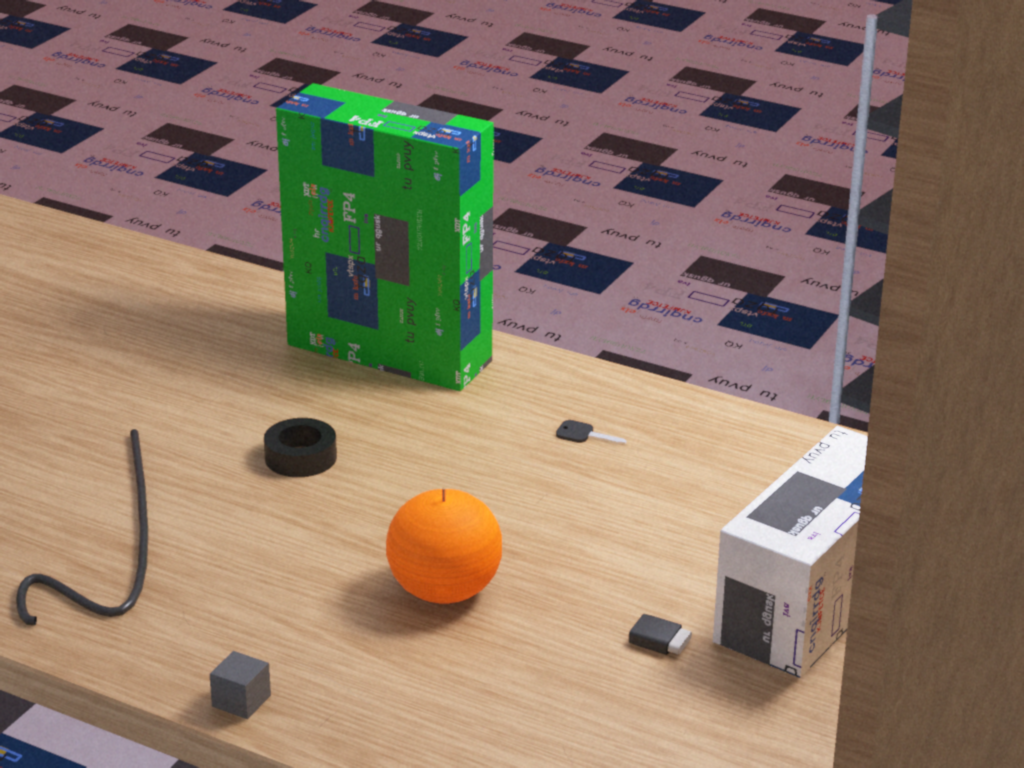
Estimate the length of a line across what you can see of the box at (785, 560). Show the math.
Actual size ≈ 13.9 cm
Endpoints: (774, 667), (795, 464)
Size in pixels = √((795 − 774)² + (667 − 464)²) = 204 px
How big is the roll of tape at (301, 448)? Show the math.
Actual size ≈ 5.3 cm
Endpoints: (264, 448), (336, 448)
Size in pixels = 336 − 264 = 72 px
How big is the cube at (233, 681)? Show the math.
Actual size ≈ 4.3 cm
Endpoints: (209, 674), (270, 694)
Size in pixels = √((270 − 209)² + (694 − 674)²) = 64 px
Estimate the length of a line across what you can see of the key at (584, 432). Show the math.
Actual size ≈ 5.4 cm
Endpoints: (558, 427), (625, 442)
Size in pixels = √((625 − 558)² + (442 − 427)²) = 69 px
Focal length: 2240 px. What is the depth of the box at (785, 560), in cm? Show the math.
Depth = focal length × actual size ÷ size in pixels = 2240 × 13.9 ÷ 204 = 152.6 cm
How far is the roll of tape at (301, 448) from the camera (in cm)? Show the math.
Depth = focal length × actual size ÷ size in pixels = 2240 × 5.3 ÷ 72 = 164.9 cm
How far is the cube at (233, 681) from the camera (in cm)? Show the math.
Depth = focal length × actual size ÷ size in pixels = 2240 × 4.3 ÷ 64 = 150.5 cm
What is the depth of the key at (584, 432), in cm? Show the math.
Depth = focal length × actual size ÷ size in pixels = 2240 × 5.4 ÷ 69 = 175.3 cm
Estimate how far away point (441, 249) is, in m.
1.709
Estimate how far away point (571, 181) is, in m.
4.075
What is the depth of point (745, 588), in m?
1.451
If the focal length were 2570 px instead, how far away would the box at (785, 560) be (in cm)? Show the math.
Depth = focal length × actual size ÷ size in pixels = 2570 × 13.9 ÷ 204 = 175.1 cm
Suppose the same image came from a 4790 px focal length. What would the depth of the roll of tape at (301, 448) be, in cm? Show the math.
Depth = focal length × actual size ÷ size in pixels = 4790 × 5.3 ÷ 72 = 352.6 cm
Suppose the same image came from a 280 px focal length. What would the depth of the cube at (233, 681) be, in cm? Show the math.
Depth = focal length × actual size ÷ size in pixels = 280 × 4.3 ÷ 64 = 18.8 cm
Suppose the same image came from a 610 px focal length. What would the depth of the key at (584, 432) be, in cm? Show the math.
Depth = focal length × actual size ÷ size in pixels = 610 × 5.4 ÷ 69 = 47.7 cm
